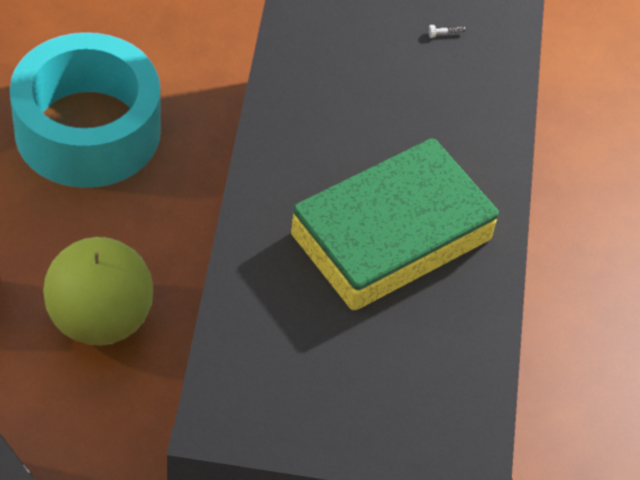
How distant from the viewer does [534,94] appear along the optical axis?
3.061 feet

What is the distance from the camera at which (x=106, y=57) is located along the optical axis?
1.178 meters

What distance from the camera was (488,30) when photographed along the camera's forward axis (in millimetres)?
960

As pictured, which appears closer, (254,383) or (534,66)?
(254,383)

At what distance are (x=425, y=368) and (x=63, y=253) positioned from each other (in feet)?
1.084

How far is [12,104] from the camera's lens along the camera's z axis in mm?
1137

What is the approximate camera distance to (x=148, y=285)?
3.468 ft

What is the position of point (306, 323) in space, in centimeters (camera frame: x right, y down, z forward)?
(-0.7, 4.3, 82.8)

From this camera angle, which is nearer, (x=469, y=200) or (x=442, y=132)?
(x=469, y=200)

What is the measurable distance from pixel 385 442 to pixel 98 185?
43.9cm

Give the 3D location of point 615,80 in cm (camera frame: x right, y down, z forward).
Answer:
(23.3, -12.6, 126.0)

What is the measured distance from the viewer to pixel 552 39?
1281 millimetres

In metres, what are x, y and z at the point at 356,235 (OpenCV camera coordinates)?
(0.019, -0.002, 0.832)

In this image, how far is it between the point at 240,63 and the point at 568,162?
0.263 m

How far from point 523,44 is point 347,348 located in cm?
24.4

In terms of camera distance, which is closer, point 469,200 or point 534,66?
point 469,200

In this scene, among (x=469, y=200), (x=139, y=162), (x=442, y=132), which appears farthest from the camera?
(x=139, y=162)

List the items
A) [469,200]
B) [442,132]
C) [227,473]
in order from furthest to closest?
1. [442,132]
2. [469,200]
3. [227,473]

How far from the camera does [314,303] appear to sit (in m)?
0.836

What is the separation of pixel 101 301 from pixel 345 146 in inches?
8.84

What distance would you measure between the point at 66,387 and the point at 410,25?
0.333m

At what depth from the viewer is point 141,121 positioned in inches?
44.76

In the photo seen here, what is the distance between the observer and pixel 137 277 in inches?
41.25
